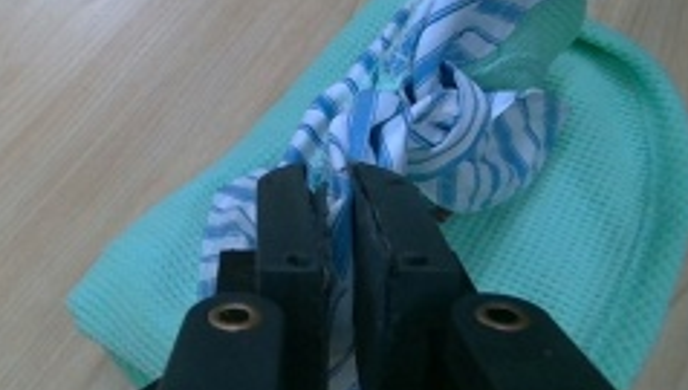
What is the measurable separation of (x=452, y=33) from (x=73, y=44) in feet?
0.525

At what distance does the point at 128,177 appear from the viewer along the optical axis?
21.0cm

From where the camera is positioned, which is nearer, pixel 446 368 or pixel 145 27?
pixel 446 368

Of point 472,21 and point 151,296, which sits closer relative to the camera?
point 472,21

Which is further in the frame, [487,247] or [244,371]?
[487,247]

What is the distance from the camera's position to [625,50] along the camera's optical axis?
21.5 cm

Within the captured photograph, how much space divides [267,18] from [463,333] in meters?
0.194

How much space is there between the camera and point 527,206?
0.656 ft

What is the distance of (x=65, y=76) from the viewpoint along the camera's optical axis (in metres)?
0.231

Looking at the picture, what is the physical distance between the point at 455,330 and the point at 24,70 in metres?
0.222

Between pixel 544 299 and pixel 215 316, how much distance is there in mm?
139

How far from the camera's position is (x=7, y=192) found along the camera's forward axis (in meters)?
0.209

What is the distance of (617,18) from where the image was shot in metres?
0.233

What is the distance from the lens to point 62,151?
0.708 feet

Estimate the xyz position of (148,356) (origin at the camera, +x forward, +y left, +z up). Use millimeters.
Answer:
(171, 55, -46)

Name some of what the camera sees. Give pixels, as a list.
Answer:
- blue-and-white striped cloth (432, 102)

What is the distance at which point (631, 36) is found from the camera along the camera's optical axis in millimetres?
230

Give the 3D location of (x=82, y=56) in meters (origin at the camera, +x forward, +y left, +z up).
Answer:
(0.235, 0.103, 0.055)
